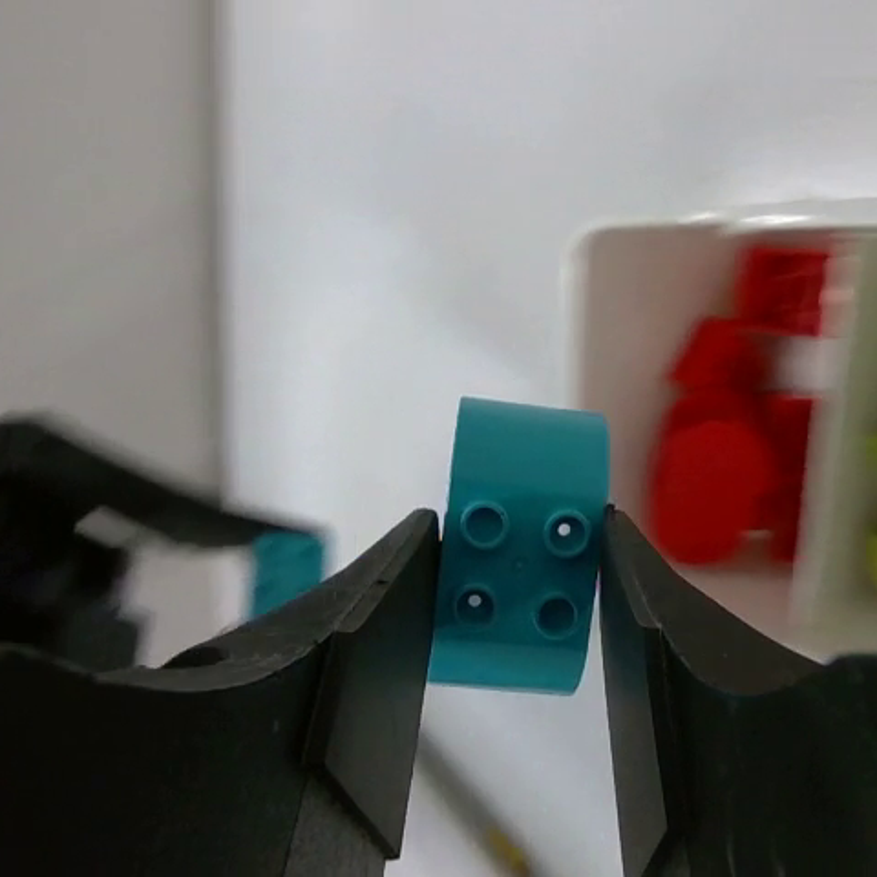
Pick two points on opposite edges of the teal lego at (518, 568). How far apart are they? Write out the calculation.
True size ≈ 5.8 cm
Opposite edges: (504, 687), (538, 407)
Size in pixels = √((538 − 504)² + (687 − 407)²) = 282 px
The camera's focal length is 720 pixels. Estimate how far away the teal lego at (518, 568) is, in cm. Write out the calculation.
Distance from the camera = focal length × true size / size in pixels = 720 × 5.8 / 282 = 14.8 cm
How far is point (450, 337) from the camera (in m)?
0.478
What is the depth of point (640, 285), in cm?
27.6
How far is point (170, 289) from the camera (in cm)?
76.1
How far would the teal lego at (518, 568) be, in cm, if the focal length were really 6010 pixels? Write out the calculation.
Distance from the camera = focal length × true size / size in pixels = 6010 × 5.8 / 282 = 123.6 cm
